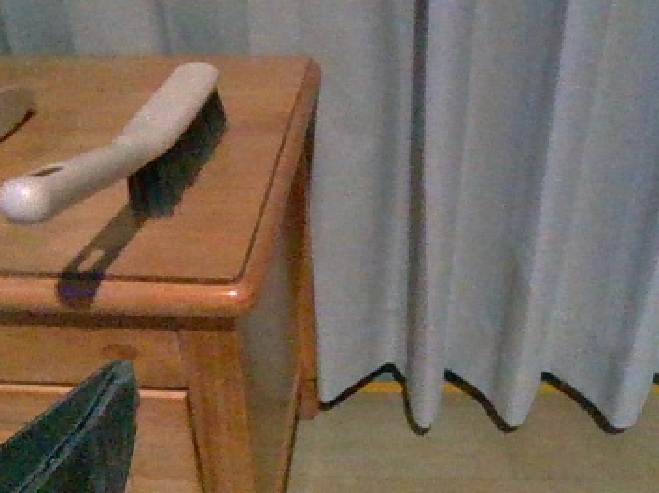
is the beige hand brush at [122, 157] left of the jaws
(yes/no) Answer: yes
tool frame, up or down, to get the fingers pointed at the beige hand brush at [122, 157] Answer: down
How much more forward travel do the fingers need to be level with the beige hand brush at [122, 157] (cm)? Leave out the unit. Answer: 33.3
